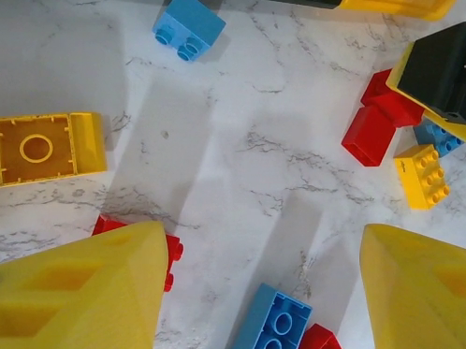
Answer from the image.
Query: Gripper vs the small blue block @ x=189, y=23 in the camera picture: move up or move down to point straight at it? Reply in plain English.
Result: For the fingers to point right at the small blue block @ x=189, y=23, the wrist-cam view says move up.
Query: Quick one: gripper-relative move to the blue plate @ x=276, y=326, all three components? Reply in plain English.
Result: In the tool frame, the blue plate is offset from the fingertips by 0.8 cm right, 14.5 cm down and 6.7 cm forward.
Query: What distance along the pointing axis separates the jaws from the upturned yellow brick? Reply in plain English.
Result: In the gripper's forward direction, the gap from the tips to the upturned yellow brick measures 7.4 cm.
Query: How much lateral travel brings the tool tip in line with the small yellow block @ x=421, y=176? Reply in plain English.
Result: To be in line with the small yellow block @ x=421, y=176, the fingertips should slide 13.0 cm right.
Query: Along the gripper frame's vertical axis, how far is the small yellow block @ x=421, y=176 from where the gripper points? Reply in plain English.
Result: The up/down offset of the small yellow block @ x=421, y=176 from the tool axis, in the tool frame, is 11.3 cm down.
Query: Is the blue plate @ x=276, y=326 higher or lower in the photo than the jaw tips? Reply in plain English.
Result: The blue plate @ x=276, y=326 is lower in the photo.
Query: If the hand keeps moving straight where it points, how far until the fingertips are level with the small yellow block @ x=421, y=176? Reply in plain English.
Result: Counting only the direction the gripper points, the small yellow block @ x=421, y=176 is ahead of the jaw tips by 17.9 cm.
